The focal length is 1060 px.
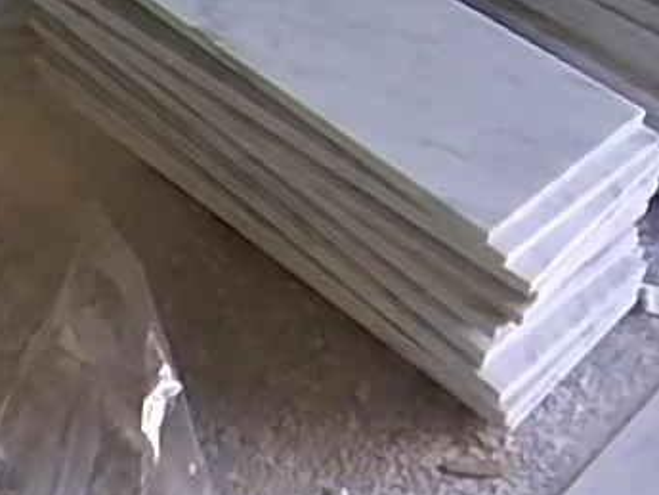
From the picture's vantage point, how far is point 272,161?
0.662 m

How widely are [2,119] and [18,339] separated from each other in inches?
9.40

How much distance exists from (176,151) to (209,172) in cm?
3.8

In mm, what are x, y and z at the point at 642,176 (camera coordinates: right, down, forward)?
(187, -42, 637)

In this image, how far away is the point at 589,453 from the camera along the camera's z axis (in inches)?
25.87

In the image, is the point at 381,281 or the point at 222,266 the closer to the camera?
the point at 381,281

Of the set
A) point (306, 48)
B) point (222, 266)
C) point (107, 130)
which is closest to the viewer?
point (306, 48)

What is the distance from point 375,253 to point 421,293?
0.038m

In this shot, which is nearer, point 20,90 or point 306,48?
point 306,48

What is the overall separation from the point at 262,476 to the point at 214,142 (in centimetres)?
21.8

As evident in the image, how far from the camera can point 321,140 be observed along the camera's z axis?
61.6 centimetres

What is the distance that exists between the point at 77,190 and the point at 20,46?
0.174m

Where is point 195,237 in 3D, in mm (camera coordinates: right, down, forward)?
(-95, -7, 754)

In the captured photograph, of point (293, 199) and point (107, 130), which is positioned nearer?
point (293, 199)

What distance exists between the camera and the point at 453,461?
0.648 metres

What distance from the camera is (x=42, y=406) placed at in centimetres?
65.3

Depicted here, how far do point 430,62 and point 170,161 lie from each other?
0.725 feet

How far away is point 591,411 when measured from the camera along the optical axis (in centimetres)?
68.0

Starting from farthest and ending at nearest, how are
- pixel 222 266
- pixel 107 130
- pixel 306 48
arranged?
1. pixel 107 130
2. pixel 222 266
3. pixel 306 48

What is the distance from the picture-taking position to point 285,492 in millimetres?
629

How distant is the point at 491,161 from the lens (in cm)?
58.7

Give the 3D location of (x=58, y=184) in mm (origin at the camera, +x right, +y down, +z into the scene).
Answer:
(-202, -47, 787)

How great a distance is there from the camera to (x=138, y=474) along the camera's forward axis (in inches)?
24.20
